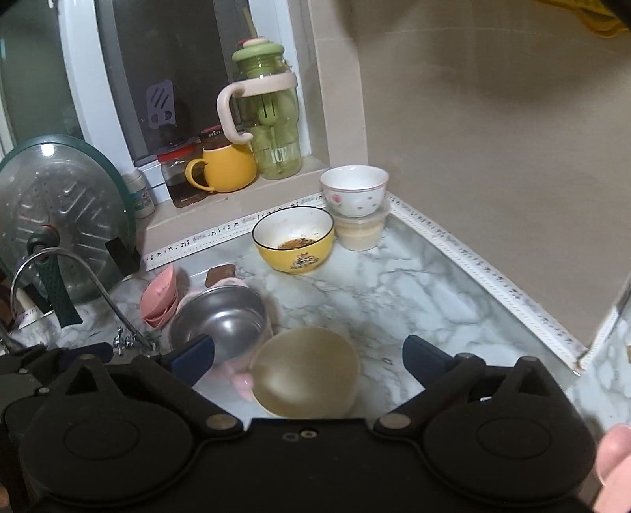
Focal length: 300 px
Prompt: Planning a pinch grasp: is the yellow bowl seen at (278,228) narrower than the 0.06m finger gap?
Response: No

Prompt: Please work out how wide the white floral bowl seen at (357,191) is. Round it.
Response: roughly 0.10m

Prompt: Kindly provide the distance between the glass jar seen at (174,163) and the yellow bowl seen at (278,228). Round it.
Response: It's about 0.21m.

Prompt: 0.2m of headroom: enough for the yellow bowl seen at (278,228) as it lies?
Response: Yes

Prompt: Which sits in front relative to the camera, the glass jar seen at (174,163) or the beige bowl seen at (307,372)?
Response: The beige bowl, I think.

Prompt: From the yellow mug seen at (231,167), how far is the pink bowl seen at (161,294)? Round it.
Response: Looks like 0.23m.

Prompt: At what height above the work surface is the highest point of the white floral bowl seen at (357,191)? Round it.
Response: It reaches 0.13m.

